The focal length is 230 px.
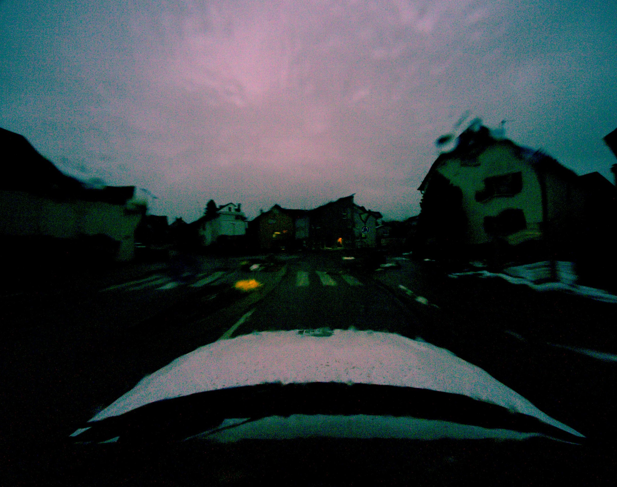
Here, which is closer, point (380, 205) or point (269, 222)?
point (380, 205)

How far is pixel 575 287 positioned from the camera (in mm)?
6019

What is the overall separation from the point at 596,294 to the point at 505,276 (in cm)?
299

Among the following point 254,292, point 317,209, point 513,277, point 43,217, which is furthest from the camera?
point 317,209

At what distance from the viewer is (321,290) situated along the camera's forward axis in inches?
293

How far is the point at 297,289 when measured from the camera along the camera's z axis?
7.52 metres

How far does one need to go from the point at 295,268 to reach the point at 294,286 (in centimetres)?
595

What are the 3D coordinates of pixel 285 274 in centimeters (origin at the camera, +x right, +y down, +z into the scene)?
(-130, 153, 1100)

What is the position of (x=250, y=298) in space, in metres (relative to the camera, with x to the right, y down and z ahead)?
(-1.68, 1.49, 6.23)

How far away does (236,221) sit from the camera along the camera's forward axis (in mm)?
43229

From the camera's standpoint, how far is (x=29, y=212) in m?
16.9

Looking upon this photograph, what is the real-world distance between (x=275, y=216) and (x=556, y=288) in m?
56.0

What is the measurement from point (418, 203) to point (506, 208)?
563cm

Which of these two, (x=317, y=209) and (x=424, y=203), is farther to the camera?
(x=317, y=209)

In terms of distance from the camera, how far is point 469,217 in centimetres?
1811

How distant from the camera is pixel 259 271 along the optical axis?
12.1 m

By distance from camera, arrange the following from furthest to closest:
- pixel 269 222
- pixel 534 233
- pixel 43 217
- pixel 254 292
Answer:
pixel 269 222 > pixel 43 217 > pixel 534 233 > pixel 254 292

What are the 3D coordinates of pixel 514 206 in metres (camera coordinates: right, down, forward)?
(13.77, -2.38, 15.75)

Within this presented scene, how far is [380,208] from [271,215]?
46363 mm

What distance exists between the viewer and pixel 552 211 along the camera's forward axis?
15.5m

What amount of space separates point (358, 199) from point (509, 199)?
34.5ft

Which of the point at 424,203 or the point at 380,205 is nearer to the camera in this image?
the point at 380,205

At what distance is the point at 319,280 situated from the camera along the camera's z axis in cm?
935
